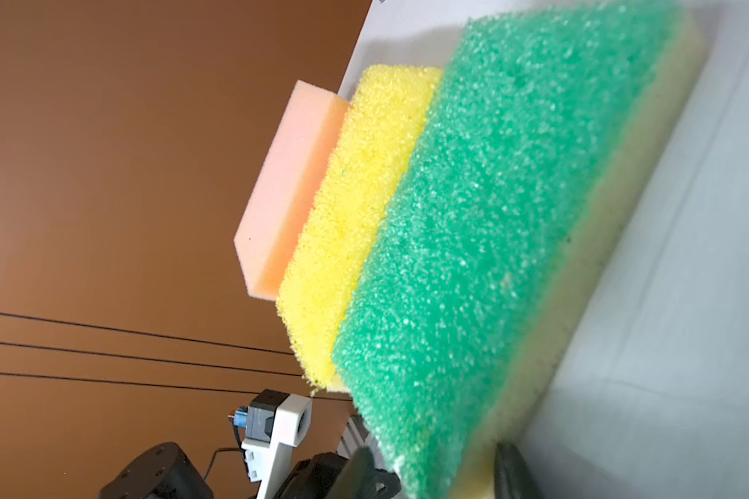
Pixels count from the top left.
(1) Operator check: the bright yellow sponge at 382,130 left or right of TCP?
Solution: Left
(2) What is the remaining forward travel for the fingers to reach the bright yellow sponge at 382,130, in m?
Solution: 0.098 metres
